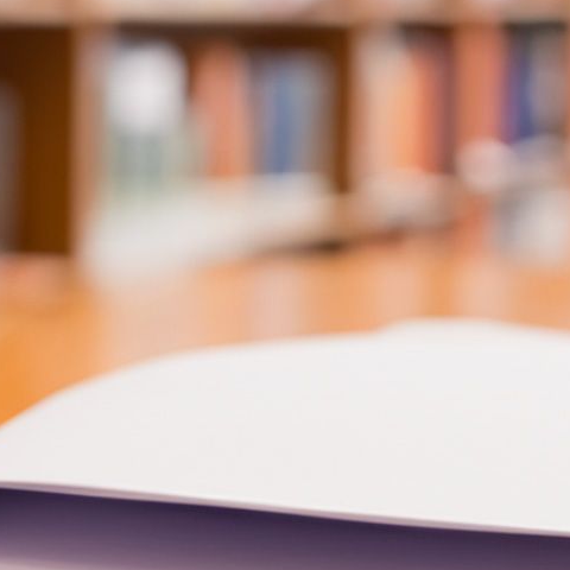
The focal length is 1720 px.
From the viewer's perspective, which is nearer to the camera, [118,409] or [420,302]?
[118,409]

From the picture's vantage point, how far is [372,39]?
3031 millimetres

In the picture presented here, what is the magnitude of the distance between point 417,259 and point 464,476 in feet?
2.70

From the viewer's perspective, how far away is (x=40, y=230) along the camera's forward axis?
2.19 metres

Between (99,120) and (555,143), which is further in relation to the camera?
(555,143)

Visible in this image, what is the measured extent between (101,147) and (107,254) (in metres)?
0.17

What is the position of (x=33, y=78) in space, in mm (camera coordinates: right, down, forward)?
(-321, -264, 2178)

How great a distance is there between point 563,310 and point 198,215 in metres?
1.68

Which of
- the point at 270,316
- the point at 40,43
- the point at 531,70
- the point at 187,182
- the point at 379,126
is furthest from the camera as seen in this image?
the point at 531,70

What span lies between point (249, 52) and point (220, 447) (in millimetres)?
2761

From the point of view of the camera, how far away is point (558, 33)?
418cm

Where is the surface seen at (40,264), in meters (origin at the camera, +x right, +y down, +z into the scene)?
(-0.31, -0.03, 2.17)

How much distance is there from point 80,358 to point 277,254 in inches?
78.1

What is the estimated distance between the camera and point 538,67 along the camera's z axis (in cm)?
395

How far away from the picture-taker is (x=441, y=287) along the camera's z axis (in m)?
1.02

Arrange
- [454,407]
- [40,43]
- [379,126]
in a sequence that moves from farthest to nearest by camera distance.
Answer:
1. [379,126]
2. [40,43]
3. [454,407]

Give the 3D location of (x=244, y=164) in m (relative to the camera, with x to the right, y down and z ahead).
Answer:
(-0.07, -0.19, 2.77)

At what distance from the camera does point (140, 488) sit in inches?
12.8

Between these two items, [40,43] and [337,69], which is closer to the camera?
[40,43]

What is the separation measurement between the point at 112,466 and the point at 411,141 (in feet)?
9.88

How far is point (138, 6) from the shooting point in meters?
2.28

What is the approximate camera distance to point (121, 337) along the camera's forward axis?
2.78 feet

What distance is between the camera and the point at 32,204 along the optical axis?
220 centimetres
